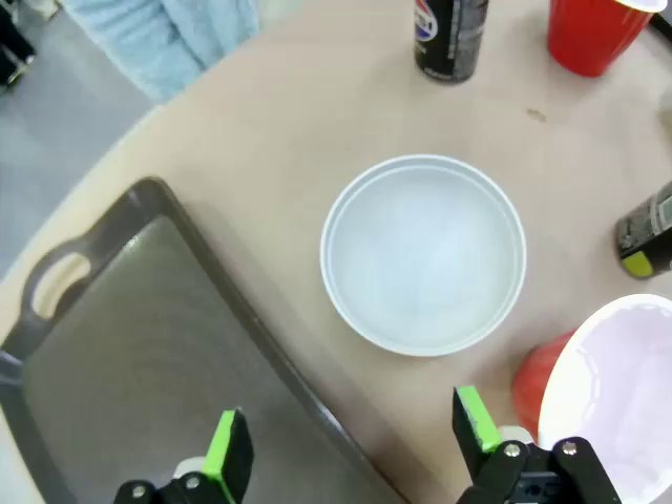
(1) Distance to the spot at pixel (168, 296) exceeds distance to the Pepsi can seen at (450, 38) by how much? [metres]
Solution: about 0.043 m
